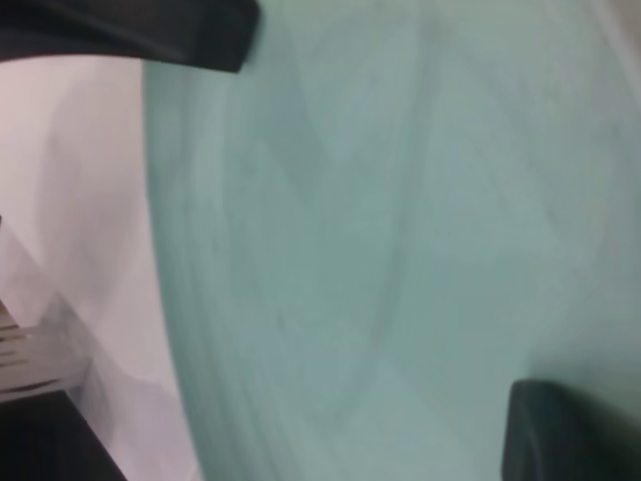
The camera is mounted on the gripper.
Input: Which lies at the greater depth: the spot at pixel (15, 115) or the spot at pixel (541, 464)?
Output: spot at pixel (15, 115)
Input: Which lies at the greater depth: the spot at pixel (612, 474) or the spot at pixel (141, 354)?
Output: spot at pixel (141, 354)
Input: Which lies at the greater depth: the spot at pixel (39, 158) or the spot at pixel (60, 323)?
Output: spot at pixel (60, 323)
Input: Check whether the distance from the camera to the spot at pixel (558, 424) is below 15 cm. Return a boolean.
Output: true
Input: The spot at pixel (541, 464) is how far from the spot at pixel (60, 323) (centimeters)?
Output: 114.9
